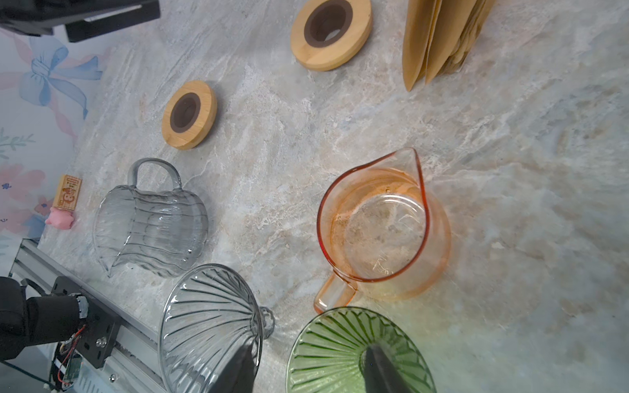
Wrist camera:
depth separation the green dripper @ (335, 374) to the spot at (233, 174) (centimeters):
16
the spot at (420, 343) range from camera (centimeters):
22
the spot at (47, 239) z-depth (centimeters):
52
depth reading for the spot at (600, 324) (centimeters):
18
true distance the spot at (233, 174) to the green dripper @ (335, 374) (centimeters):
26
